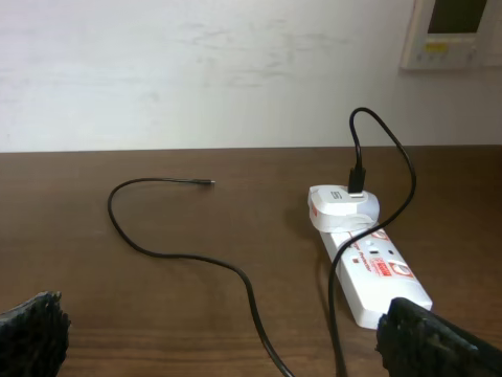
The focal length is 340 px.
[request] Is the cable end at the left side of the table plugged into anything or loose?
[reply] Loose, not plugged in
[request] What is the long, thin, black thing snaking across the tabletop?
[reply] A cable
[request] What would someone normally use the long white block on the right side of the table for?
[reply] It is normally used to supply mains power to plugged-in devices.
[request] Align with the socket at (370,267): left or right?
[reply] right
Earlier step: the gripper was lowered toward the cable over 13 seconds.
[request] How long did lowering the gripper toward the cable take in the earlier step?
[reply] Lowering the gripper toward the cable took 13 seconds.
